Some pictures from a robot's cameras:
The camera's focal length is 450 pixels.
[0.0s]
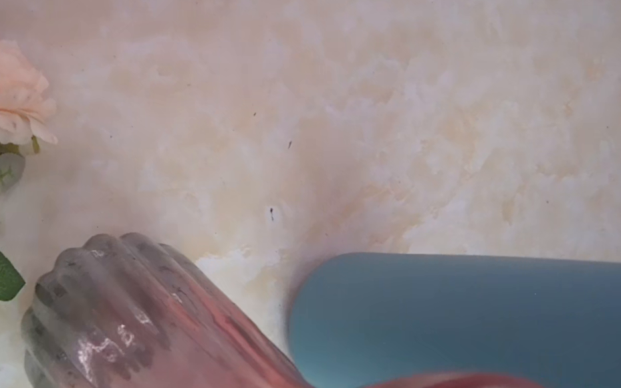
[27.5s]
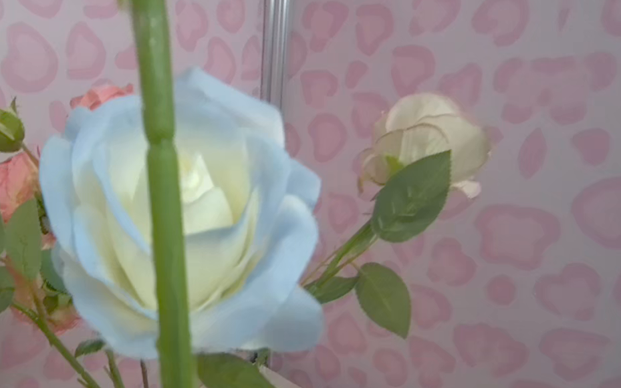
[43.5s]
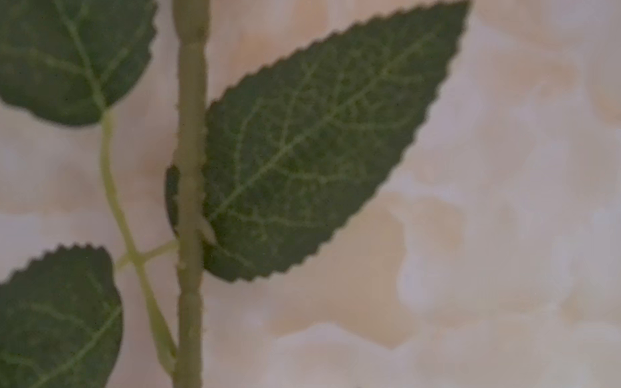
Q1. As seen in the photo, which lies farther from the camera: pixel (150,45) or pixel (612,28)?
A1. pixel (612,28)

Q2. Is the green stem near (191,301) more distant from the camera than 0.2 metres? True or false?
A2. false

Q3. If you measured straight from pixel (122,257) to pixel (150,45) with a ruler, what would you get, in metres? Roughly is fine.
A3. 0.04 metres

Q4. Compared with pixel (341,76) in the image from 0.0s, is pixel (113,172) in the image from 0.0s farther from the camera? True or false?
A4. false

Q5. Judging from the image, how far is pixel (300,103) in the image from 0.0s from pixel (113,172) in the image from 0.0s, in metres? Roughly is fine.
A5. 0.14 metres

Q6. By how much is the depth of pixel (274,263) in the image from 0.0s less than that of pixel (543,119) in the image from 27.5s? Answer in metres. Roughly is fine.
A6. 0.32 metres

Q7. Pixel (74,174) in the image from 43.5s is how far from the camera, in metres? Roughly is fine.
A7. 0.08 metres

